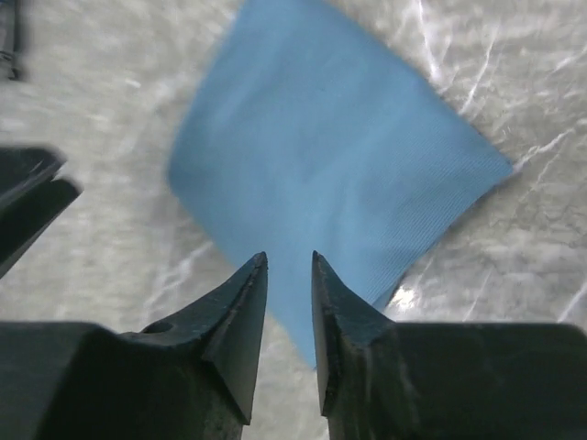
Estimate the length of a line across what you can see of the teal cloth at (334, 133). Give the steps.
Actual size ≈ 18.8 cm
Edge pixels: (221, 249), (404, 62)
Apparent size = √((404 - 221)² + (249 - 62)²) = 262 px
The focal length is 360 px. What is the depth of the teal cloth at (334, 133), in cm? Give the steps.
Distance from the camera = focal length × actual size / apparent size = 360 × 18.8 / 262 = 25.8 cm
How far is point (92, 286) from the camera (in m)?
0.398
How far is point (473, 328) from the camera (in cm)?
3.4
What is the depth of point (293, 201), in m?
0.254
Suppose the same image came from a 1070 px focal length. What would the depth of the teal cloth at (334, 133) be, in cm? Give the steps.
Distance from the camera = focal length × actual size / apparent size = 1070 × 18.8 / 262 = 76.8 cm
